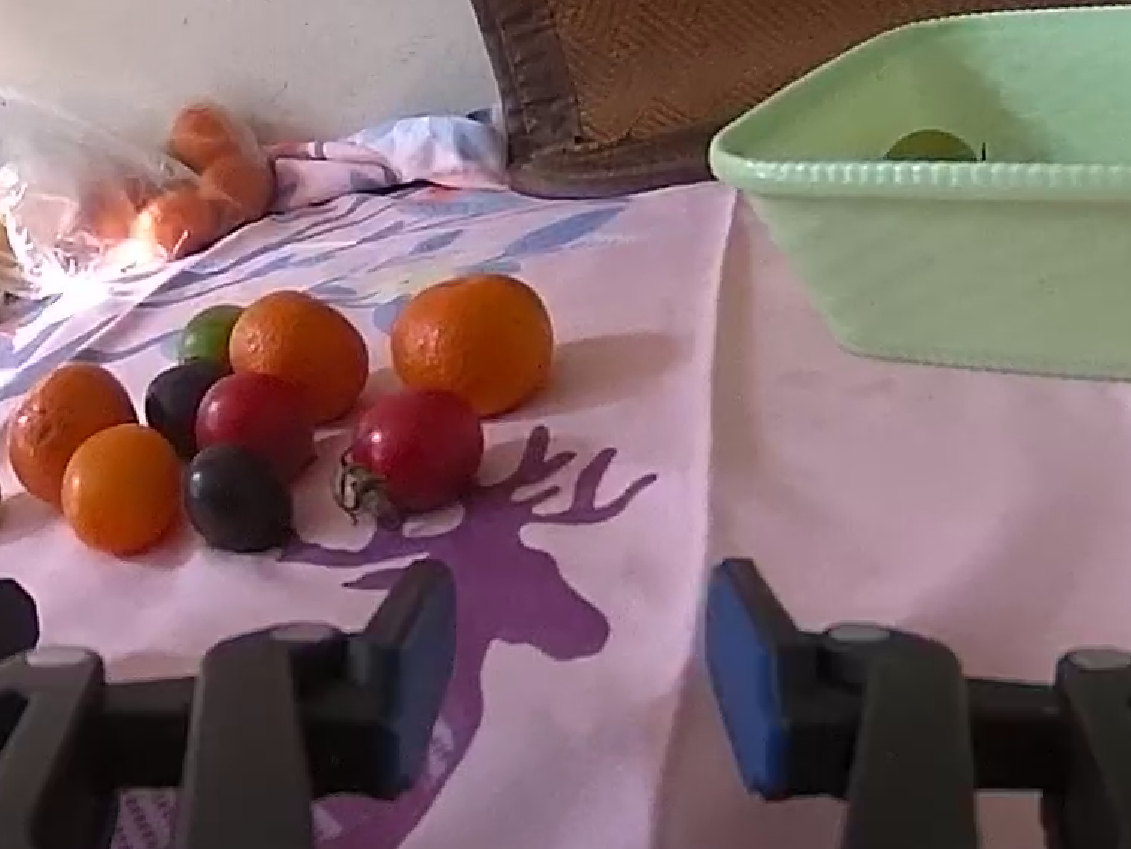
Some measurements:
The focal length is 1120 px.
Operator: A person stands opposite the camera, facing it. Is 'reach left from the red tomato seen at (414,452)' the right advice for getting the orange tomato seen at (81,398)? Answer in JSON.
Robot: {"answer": "no"}
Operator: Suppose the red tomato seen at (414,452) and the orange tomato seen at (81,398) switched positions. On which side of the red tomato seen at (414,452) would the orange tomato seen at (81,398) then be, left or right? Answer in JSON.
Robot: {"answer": "right"}
